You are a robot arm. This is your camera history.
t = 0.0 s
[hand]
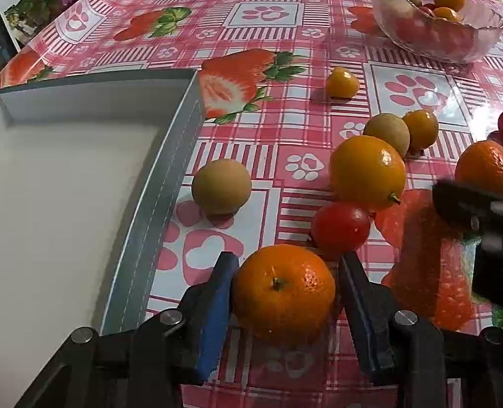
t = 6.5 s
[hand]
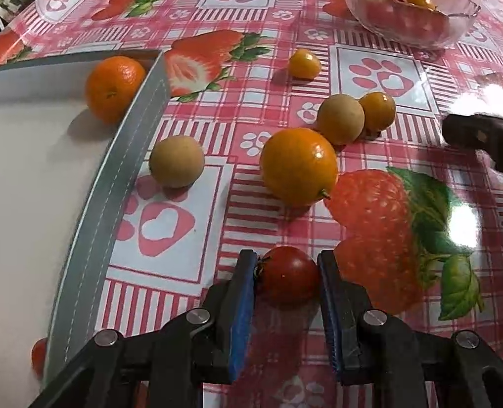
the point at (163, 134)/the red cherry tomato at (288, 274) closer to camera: the red cherry tomato at (288, 274)
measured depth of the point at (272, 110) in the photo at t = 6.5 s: 177 millimeters
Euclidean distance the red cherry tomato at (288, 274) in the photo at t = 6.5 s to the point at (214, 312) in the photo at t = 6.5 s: 34 millimeters
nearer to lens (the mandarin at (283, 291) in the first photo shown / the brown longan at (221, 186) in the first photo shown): the mandarin
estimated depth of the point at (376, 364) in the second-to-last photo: 64 millimeters
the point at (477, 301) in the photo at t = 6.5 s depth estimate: 114 millimeters
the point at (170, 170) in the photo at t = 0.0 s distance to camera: 142 millimeters
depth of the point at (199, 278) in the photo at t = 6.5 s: 132 millimeters
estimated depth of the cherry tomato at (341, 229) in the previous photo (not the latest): 120 millimeters
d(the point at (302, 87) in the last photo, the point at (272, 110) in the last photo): 29 millimeters
